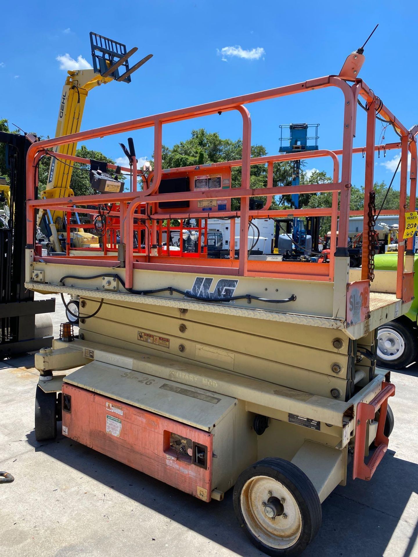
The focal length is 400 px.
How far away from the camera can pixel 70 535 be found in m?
2.59

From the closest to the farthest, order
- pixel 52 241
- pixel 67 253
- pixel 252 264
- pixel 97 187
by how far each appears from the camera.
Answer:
pixel 97 187
pixel 252 264
pixel 67 253
pixel 52 241

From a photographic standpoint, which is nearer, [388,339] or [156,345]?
[156,345]

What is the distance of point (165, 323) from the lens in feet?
11.6

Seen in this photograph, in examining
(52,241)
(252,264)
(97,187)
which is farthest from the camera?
(52,241)

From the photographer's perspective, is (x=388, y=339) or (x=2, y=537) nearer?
(x=2, y=537)

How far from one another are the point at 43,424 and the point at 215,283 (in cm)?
231

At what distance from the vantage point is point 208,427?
2.63 m

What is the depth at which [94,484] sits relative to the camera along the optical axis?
10.4ft

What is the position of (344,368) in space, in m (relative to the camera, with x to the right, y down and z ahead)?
(0.89, 0.59, 2.66)

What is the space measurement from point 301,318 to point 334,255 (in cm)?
42

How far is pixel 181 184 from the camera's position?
4.68 meters

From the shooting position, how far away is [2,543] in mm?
2518

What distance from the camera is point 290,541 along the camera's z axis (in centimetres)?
245

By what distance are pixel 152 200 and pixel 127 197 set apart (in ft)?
0.76

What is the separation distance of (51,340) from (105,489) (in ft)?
13.4

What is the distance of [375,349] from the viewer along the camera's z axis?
3461 millimetres

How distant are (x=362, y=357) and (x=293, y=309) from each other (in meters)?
1.26

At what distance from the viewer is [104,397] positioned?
10.8 ft

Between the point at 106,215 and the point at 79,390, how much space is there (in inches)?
72.2

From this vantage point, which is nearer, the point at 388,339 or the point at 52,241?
the point at 388,339

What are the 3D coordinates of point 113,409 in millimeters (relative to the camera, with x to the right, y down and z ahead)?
(-761, 1042, 3203)

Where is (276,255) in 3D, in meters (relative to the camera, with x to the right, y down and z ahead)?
(1.68, -0.57, 10.03)
